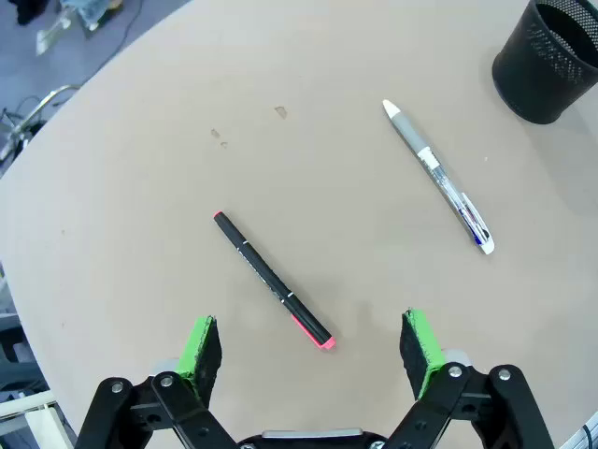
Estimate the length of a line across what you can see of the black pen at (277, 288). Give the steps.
True span ≈ 13.2 cm
Endpoints: (213, 215), (330, 348)
Span in the image = sqrt((330 - 213)^2 + (348 - 215)^2) = 177 px
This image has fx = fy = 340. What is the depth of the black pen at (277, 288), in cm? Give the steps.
Distance from the camera = focal length * true span / span in the image = 340 * 13.2 / 177 = 25.4 cm
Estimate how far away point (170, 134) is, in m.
0.280
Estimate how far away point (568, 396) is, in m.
0.200
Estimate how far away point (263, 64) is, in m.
0.275
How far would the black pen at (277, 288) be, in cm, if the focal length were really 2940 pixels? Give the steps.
Distance from the camera = focal length * true span / span in the image = 2940 * 13.2 / 177 = 219.3 cm
